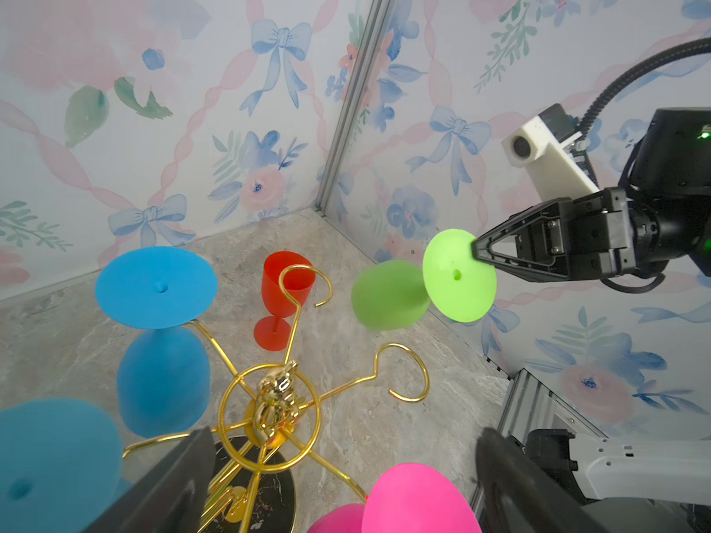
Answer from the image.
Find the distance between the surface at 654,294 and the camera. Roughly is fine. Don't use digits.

fifty-six centimetres

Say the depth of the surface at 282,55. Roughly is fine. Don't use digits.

fifty-nine centimetres

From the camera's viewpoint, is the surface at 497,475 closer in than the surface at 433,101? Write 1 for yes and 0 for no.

1

